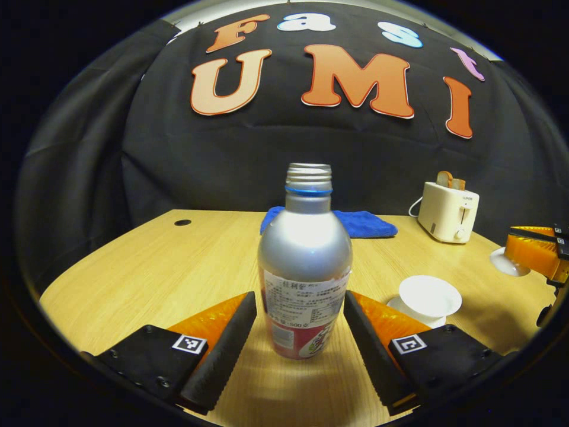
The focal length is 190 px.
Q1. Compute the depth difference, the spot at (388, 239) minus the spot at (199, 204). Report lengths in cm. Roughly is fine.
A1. -21cm

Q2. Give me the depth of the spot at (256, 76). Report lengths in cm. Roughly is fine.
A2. 45cm

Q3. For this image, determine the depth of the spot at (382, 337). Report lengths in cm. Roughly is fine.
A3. 7cm

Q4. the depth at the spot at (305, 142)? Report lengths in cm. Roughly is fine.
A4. 51cm

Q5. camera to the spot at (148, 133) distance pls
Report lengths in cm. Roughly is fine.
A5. 51cm

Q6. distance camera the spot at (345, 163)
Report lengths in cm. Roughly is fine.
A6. 53cm

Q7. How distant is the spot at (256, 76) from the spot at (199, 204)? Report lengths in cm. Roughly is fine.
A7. 52cm

